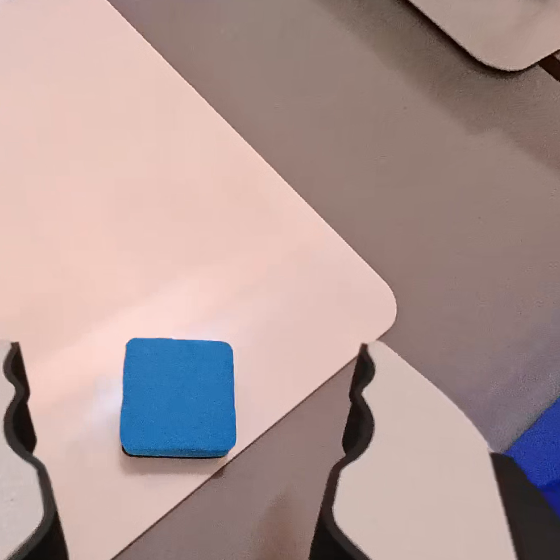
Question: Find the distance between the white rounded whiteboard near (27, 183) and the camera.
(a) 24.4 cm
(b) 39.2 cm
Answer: (a) 24.4 cm

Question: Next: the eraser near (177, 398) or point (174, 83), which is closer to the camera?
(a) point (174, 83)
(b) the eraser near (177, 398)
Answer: (b) the eraser near (177, 398)

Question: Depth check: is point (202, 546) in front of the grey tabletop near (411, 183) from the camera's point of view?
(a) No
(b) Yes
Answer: (b) Yes

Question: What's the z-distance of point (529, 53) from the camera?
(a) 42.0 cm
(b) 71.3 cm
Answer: (a) 42.0 cm

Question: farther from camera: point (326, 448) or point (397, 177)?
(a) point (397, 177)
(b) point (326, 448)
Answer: (a) point (397, 177)

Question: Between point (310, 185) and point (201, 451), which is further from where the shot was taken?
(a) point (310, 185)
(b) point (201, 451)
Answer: (a) point (310, 185)

